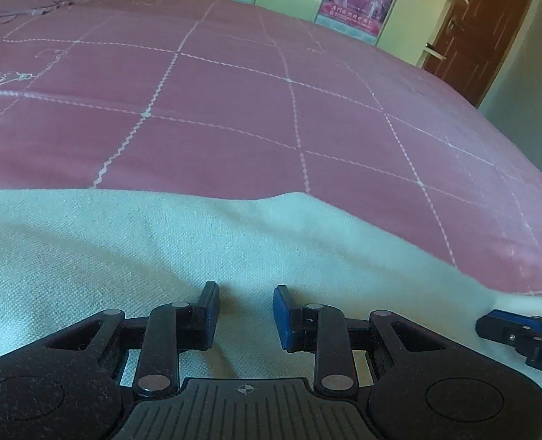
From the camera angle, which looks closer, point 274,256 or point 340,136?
point 274,256

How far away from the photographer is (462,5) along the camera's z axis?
5.691 feet

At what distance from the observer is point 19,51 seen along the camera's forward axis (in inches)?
11.24

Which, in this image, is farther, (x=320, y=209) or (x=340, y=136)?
(x=340, y=136)

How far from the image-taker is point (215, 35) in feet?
1.533

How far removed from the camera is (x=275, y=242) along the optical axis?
183 mm

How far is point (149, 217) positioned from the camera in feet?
0.525

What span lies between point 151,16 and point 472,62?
280.0 centimetres

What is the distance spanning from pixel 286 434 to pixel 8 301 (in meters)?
0.124

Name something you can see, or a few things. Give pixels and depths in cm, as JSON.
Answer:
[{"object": "pants", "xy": [87, 254], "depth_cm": 13.2}, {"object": "bed", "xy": [229, 104], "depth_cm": 32.2}]

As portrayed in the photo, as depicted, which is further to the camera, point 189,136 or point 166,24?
point 166,24

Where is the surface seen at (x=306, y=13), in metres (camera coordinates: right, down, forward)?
(0.222, -1.149, 1.490)

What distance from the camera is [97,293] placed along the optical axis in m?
0.120

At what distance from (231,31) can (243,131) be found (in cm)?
35.6

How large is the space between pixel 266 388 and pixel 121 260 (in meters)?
0.107

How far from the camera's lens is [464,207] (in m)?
0.361

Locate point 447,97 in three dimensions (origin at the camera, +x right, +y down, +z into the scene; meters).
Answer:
(0.597, -0.404, 0.881)

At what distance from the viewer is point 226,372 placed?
0.123 m
